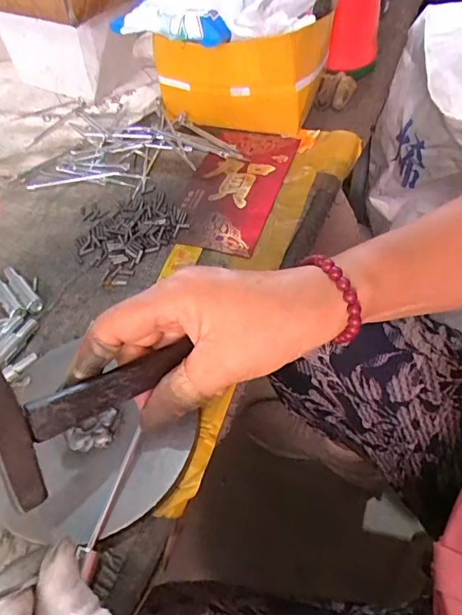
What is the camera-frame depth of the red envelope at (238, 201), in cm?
42.4
